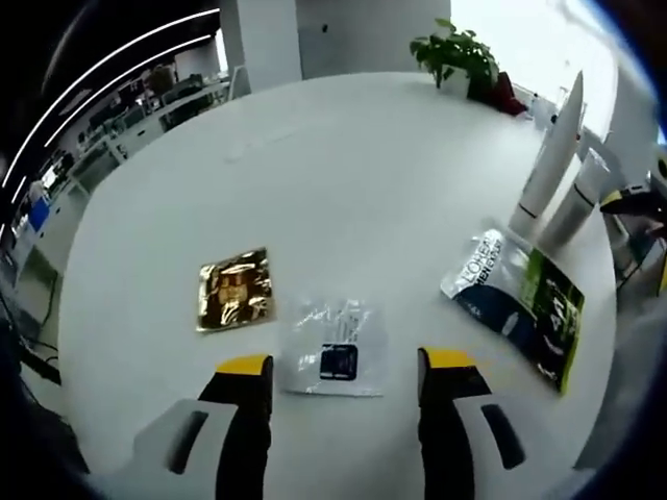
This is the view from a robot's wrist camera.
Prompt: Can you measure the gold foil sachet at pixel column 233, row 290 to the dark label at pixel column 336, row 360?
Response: My estimate is 9.3 centimetres.

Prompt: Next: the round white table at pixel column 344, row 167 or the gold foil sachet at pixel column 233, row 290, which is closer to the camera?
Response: The gold foil sachet is nearer.

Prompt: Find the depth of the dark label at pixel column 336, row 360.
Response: The depth is 12.3 centimetres.

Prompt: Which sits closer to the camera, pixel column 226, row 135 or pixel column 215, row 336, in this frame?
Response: Should be pixel column 215, row 336.

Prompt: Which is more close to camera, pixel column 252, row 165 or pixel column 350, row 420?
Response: The nearer one is pixel column 350, row 420.

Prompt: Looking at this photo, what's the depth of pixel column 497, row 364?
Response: I'd estimate 10.8 centimetres.

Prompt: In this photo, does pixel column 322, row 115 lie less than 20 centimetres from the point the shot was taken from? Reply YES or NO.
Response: NO

